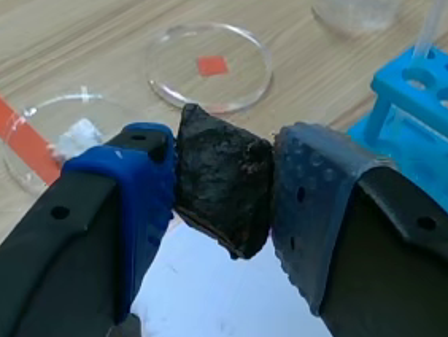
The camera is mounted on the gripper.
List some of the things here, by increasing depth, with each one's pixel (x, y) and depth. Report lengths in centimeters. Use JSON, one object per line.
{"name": "small dark stone", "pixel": [224, 172], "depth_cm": 14.0}
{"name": "clear petri dish", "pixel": [54, 120], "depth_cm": 41.1}
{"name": "clear petri dish", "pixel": [218, 67], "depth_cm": 44.6}

